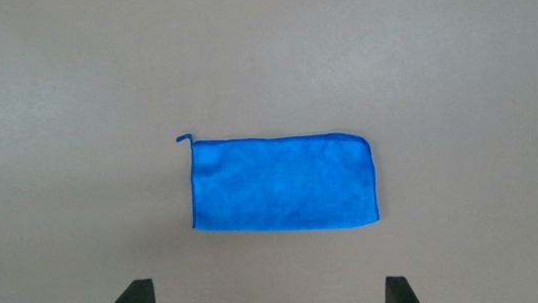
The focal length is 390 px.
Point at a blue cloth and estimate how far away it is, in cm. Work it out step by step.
Position in the image: (310, 181)
Edges: (192, 183), (375, 181)
Apparent span = sqrt((375 - 192)^2 + (183 - 181)^2) = 183 px
Physical span ≈ 29.0 cm
Depth = focal length * physical span / apparent span = 390 * 29.0 / 183 = 61.8 cm
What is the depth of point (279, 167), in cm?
61.8
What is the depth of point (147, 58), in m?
0.613
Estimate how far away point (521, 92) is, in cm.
59.8
